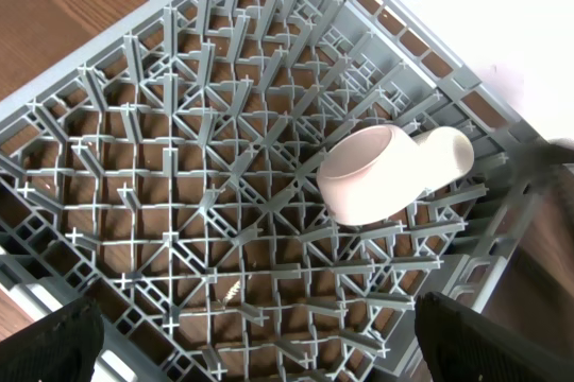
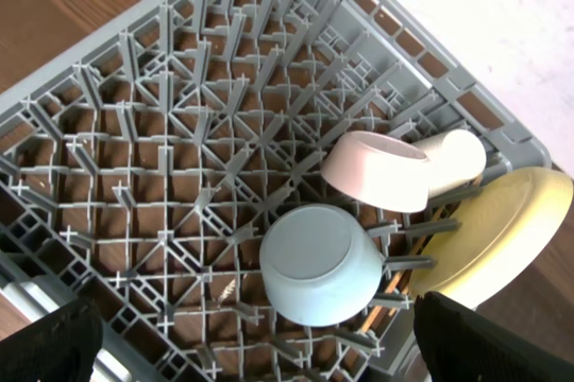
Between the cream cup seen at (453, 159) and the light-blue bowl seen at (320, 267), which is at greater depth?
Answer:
The cream cup sits farther back.
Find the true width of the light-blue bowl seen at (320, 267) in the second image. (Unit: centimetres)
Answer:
11 centimeters wide.
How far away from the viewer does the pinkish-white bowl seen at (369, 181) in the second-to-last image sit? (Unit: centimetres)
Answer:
That's 33 centimeters.
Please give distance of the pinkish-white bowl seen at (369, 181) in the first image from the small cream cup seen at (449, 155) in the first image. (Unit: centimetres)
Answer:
Estimated: 10 centimeters.
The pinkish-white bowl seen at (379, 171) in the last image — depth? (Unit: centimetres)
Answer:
Somewhere near 33 centimeters.
